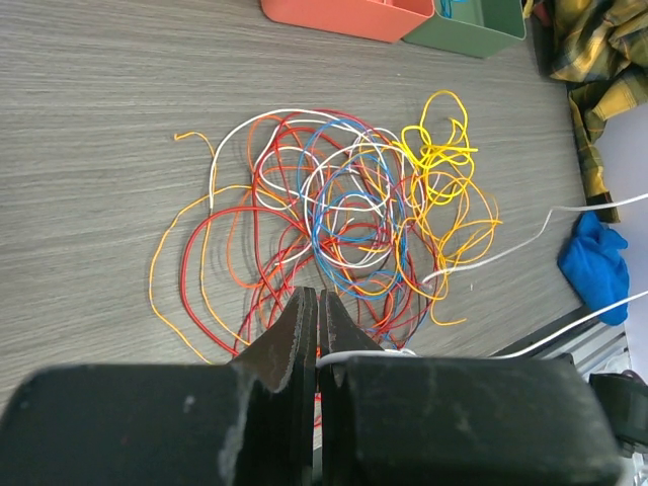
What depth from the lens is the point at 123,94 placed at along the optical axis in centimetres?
30.9

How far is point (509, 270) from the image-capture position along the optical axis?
56.3 cm

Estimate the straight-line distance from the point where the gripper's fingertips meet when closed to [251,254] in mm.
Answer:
216

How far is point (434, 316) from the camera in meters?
0.47

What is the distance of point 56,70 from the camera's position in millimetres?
286

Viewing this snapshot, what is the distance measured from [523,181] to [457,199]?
0.16 metres

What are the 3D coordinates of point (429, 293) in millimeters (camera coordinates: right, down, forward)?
(124, 57, 470)

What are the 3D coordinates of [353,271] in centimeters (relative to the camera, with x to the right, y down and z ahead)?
(3.0, 2.8, 41.2)

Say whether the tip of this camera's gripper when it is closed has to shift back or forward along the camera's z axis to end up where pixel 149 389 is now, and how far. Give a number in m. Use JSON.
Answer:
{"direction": "back", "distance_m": 0.117}

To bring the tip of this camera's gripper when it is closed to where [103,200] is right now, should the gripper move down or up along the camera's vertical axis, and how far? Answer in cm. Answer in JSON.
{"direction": "up", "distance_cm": 5.1}

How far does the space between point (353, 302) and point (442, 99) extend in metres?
0.30

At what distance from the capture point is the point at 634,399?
1.462 feet

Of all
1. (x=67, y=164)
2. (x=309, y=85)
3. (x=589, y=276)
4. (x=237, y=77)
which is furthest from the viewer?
(x=589, y=276)

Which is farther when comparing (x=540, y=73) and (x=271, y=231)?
(x=540, y=73)

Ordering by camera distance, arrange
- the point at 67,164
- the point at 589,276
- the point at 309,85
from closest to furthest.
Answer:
the point at 67,164, the point at 309,85, the point at 589,276

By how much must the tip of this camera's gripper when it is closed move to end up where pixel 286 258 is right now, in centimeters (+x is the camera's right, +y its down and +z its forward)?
(-3.3, -0.6, 22.3)

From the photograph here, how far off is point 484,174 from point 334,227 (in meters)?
0.27

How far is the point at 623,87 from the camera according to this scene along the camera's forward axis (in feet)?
2.07

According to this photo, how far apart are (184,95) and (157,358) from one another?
0.22m

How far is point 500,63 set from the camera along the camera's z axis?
0.59 m

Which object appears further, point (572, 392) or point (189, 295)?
point (189, 295)

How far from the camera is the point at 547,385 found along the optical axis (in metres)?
0.03

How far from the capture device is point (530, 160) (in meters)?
0.62

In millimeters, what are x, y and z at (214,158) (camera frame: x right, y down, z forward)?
(-96, -75, 342)

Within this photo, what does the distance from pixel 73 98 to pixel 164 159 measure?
0.244ft

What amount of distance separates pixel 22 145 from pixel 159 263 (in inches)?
4.80

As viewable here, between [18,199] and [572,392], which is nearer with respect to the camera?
[572,392]
